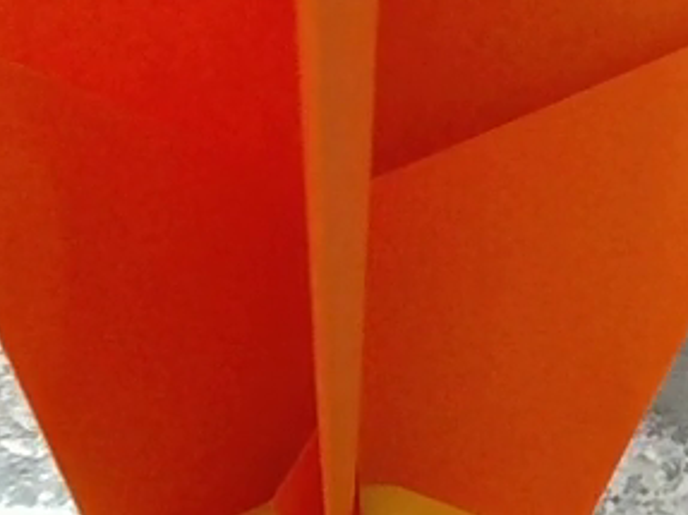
point [406, 171] z distance from camera - 80 millimetres.
point [605, 293] z-depth - 89 millimetres.
nearer of point [415, 298] and point [672, 509] - Point [415, 298].
